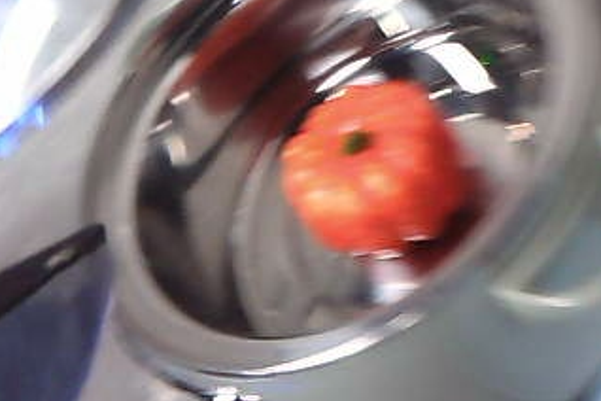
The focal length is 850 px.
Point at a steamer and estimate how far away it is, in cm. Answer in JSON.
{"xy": [535, 371], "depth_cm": 31.6}
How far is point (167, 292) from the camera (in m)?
0.352
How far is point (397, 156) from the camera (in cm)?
35.7
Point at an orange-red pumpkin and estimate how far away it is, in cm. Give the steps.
Pixel: (369, 165)
Opposite edges: (298, 217), (448, 129)
Span in the image = √((448 − 298)² + (217 − 129)²) = 174 px
Actual span ≈ 7.5 cm
Distance = focal length × actual span ÷ span in the image = 850 × 7.5 ÷ 174 = 36.6 cm
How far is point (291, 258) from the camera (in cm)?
42.9
